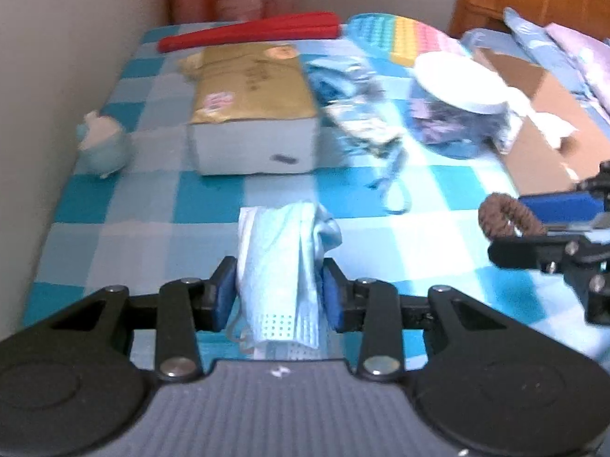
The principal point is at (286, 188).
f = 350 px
Measured from the camera, what are the coordinates of the gold tissue pack along x right, y up, z backward? Please use inches.
(-0.8, 2.3, -9.9)
In inches, what is the displacement from the camera's optical center to the small teal plush? Use the axes x right, y up, z backward.
(-5.6, 1.2, -10.0)
Provide the 3D position vector of the light blue face mask in the camera's frame, axes x right, y up, z backward, in inches.
(0.1, -1.2, -5.0)
How is the red folded fan positioned relative to the camera? Give its x, y, z in inches, where the axes are x right, y up, z backward.
(-1.6, 8.6, -18.5)
